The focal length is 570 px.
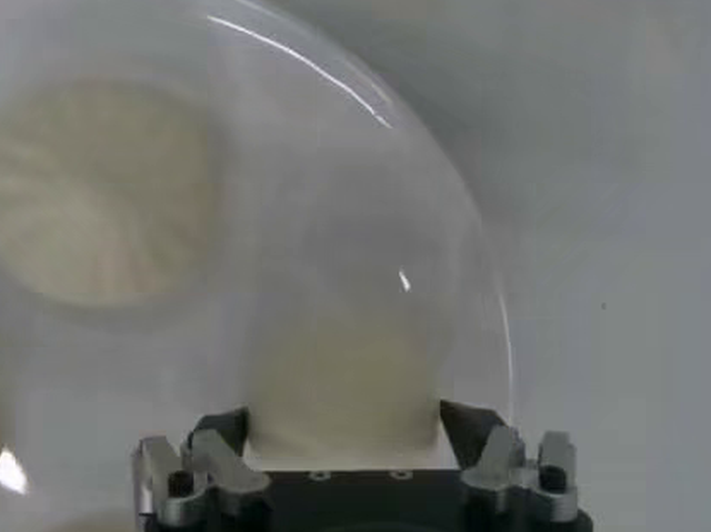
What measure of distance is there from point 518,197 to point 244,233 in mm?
127

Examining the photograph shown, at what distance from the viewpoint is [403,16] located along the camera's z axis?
9.78 inches

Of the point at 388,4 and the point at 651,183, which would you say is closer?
the point at 388,4

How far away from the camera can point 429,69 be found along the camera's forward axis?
9.94 inches

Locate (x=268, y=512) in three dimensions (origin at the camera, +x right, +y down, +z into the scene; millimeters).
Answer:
(-23, 64, 142)

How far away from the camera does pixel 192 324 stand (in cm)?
24.1

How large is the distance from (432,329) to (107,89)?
0.573 ft

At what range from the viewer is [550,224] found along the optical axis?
27.4 centimetres

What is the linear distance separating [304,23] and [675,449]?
0.284 meters

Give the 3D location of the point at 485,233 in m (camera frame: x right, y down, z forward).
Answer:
(0.059, -0.015, 0.262)

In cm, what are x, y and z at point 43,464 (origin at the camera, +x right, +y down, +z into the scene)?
(-13.3, 8.5, 22.8)

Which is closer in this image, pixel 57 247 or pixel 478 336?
pixel 57 247

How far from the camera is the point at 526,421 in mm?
271

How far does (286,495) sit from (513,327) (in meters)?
0.155

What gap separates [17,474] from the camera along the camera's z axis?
8.90 inches

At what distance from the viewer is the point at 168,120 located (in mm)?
236

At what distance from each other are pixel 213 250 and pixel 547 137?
163mm

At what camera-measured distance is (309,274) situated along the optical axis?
0.820 ft

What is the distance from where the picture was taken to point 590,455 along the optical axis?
285mm

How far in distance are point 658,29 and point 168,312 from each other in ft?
0.895

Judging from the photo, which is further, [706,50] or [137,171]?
[706,50]
